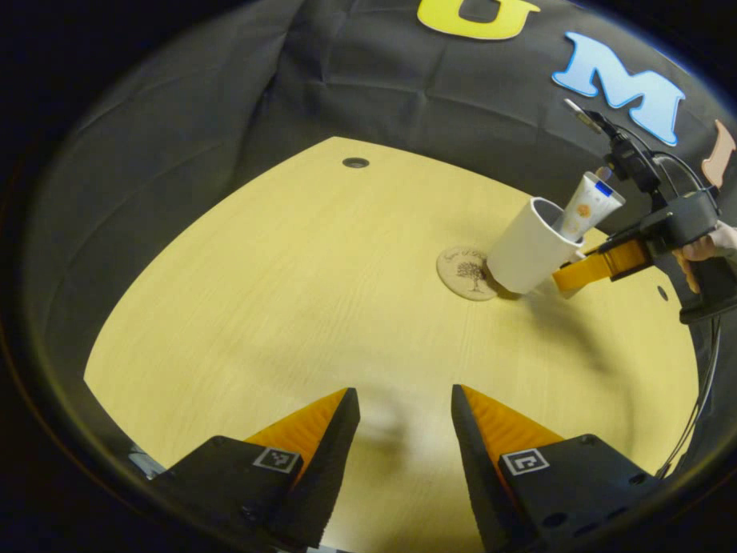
Operator: how far away is the spot at pixel [564, 370] from the camera in this shot
A rough figure will do.
Robot: 25 cm
Operator: So which is further, the spot at pixel [295, 126] or the spot at pixel [541, 130]?
Robot: the spot at pixel [295, 126]
Operator: How far is the round coaster from where the picture was taken? A rough figure will do. Not visible? Then just say "unknown".
Robot: 35 cm
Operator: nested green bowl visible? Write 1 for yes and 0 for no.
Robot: 0
Operator: At which pixel can you see a white cup, and how far away, in cm? Not visible? Then just say "unknown".
Robot: [532, 246], 24 cm
